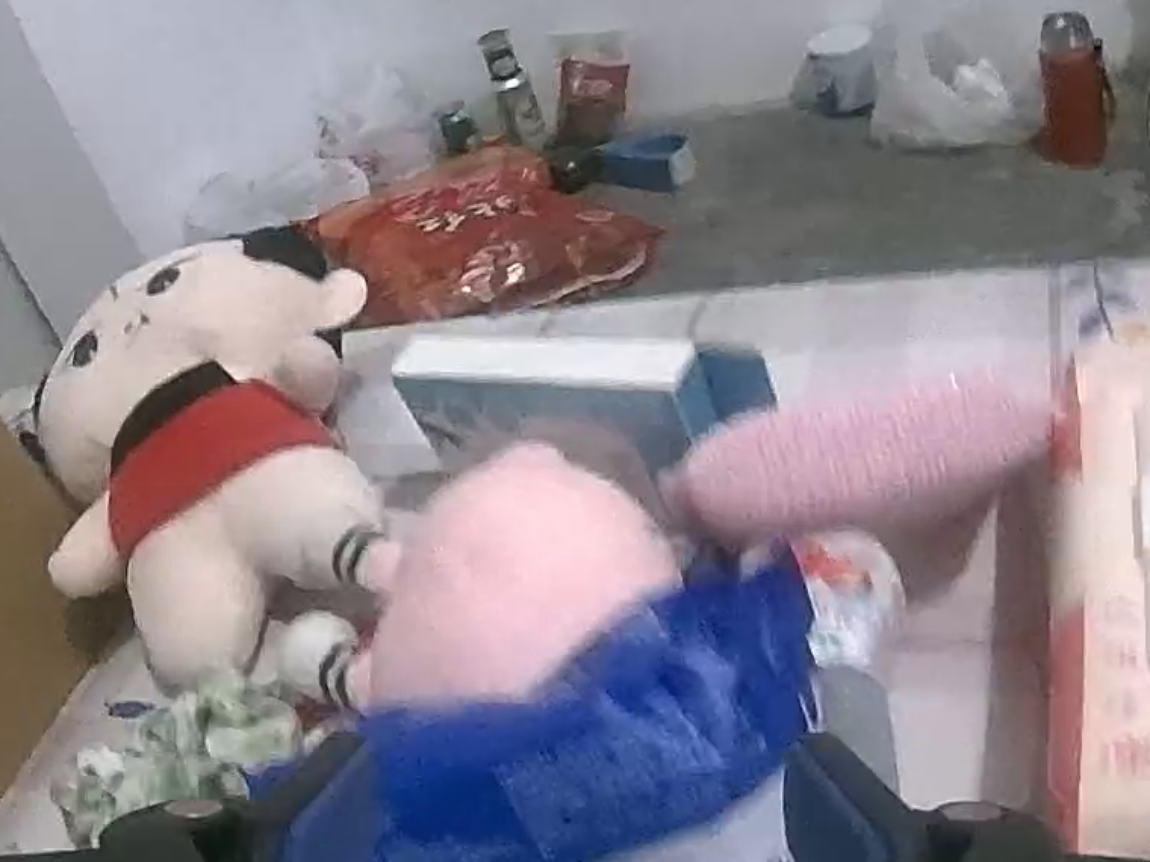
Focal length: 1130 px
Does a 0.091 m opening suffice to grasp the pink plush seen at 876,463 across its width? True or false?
true
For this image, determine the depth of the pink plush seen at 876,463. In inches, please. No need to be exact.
Maybe 12 in.
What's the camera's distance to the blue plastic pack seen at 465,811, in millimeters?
It's roughly 243 mm from the lens.
